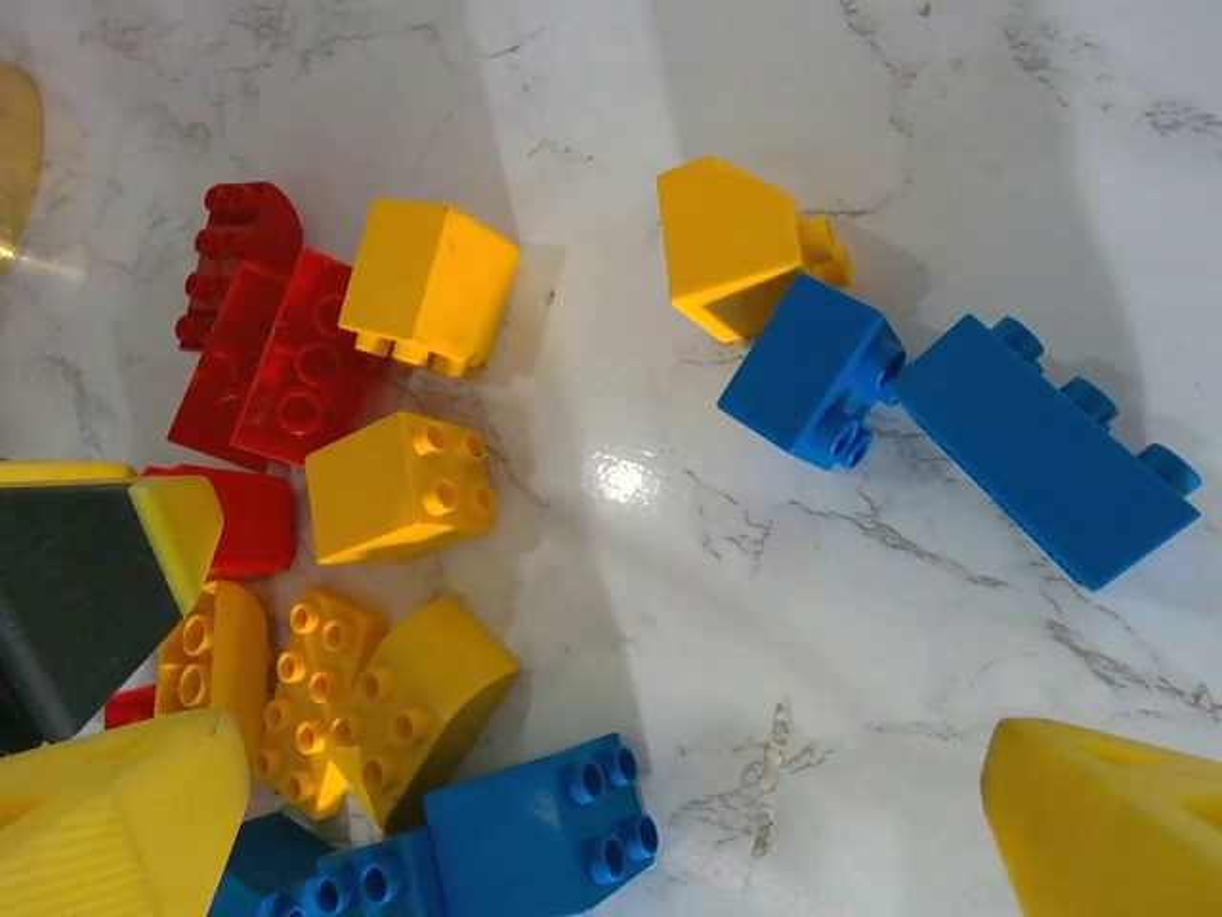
Which way does the yellow brick located at (430, 281) slide in the picture if it's pulled away from the blue lego located at (1100, 505), left or right?
Left.
If the blue lego located at (1100, 505) should be pushed toward the yellow brick located at (430, 281), do the fingers go on its right or left side in the camera image?
Right.
A curtain is lowered over the photo from its top edge. Which of the blue lego located at (1100, 505) or the blue brick located at (541, 839) gets covered first?
The blue lego.
When pixel columns are numbered from the right, which object has the smaller column index, the yellow lego located at (736, 237) or the blue brick located at (541, 839)?
The yellow lego.
Scanning the image from right to left, is the blue brick located at (541, 839) passed before the yellow lego located at (736, 237)?
No.
